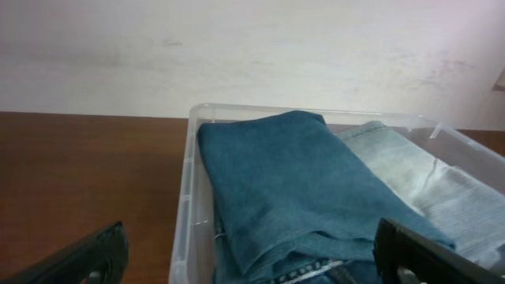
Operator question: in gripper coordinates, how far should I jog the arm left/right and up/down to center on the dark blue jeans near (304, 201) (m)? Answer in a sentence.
It's 0.048 metres right and 0.081 metres down.
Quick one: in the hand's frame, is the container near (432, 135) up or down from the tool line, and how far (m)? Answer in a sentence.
It's 0.098 metres down in the gripper's frame.
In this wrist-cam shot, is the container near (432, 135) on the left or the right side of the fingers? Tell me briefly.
Right, no doubt.
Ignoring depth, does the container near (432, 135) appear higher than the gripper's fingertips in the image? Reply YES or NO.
YES.
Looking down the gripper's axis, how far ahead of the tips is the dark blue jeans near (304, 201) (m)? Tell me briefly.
Around 0.118 metres forward.
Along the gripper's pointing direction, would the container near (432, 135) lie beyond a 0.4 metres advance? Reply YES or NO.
NO.
